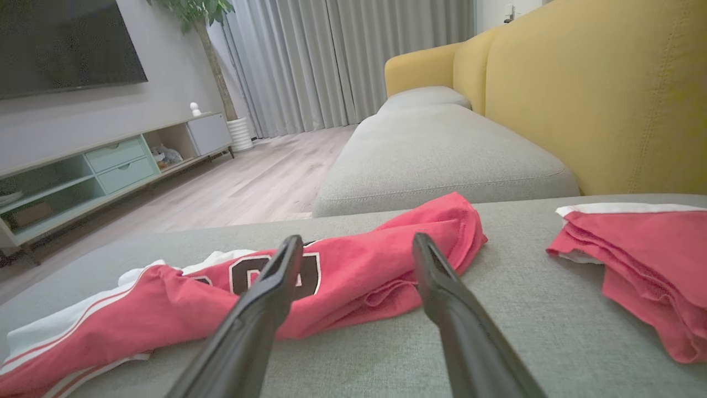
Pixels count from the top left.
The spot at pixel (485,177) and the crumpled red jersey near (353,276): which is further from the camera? The spot at pixel (485,177)
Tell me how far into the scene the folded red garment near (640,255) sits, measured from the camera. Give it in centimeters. 18.1 cm
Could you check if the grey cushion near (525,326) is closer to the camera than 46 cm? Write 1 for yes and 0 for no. 1
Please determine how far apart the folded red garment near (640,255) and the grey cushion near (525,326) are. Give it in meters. 0.095 m
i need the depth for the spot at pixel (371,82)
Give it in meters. 3.299 m
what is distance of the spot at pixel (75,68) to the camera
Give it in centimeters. 173.6 cm
